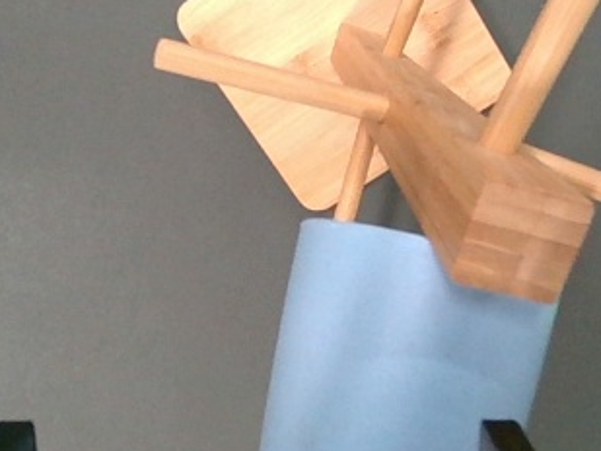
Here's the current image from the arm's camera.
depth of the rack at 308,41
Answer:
About 18.4 in.
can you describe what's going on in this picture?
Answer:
a light wooden stand with round pegs sticking out of a thick beam sits over a plain dark grey surface, with a flat wooden piece with rounded corners below it. a light blue object is right by the beam and runs off the bottom of the view. small black tips, probably the gripper's, show at the bottom edge.
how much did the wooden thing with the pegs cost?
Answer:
can't tell from the photo, there's no price showing on it.
